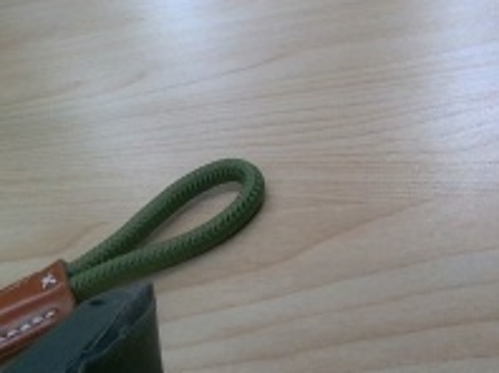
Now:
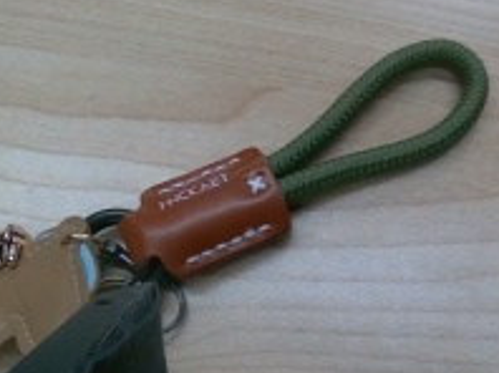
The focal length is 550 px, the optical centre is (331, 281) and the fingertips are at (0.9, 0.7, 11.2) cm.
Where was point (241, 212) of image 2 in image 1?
[32, 304]
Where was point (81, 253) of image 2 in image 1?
out of view
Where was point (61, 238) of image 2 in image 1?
out of view
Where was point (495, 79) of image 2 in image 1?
[276, 181]
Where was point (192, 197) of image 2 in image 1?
out of view
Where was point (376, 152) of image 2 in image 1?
[159, 245]
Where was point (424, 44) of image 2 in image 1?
[211, 164]
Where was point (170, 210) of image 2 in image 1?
out of view
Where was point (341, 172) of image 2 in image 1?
[125, 264]
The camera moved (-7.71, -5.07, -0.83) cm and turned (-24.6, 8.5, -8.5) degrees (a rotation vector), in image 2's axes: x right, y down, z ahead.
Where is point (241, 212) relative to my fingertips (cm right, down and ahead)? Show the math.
In image 1: (32, 304)
Lens distortion: small
Without the rotation = (32, 304) rotated by (24.6, -8.5, 8.5) degrees = (-105, -18)
Shift in x = -105 - 241 = -346 px
Pixels from centre = -105 - 331 = -436 px
Depth = (focal length * move right - pixels from centre * move ahead) / shift = (550 * (-7.71) - (-436) * (-0.83)) / (-346) = (-4240.5 - 361.88) / (-346) = -4602.38 / (-346) = 13.3 cm
Right of the camera = (x - centre x) * depth / focal length = (241 - 331) * 13.3 / 550 = -2.2 cm
Down from the camera = (y - centre y) * depth / focal length = (212 - 281) * 13.3 / 550 = -1.7 cm
From the fingertips = (right, down, depth) - fingertips = (-2.2, -1.7, 13.3) - (0.9, 0.7, 11.2) = (-3.1, -2.4, 2.1) cm
Would closing now pinch that exact spot? no
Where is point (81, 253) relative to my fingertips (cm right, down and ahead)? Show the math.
In image 1: out of view, so can't triangulate
Depth ≈ 12.5 cm
Right of the camera = (x - centre x) * depth / focal length = (81 - 331) * 12.5 / 550 = -5.7 cm
Down from the camera = (y - centre y) * depth / focal length = (253 - 281) * 12.5 / 550 = -0.6 cm
From the fingertips = (right, down, depth) - fingertips = (-5.7, -0.6, 12.5) - (0.9, 0.7, 11.2) = (-6.6, -1.3, 1.3) cm
Would closing now pinch that exact spot? no
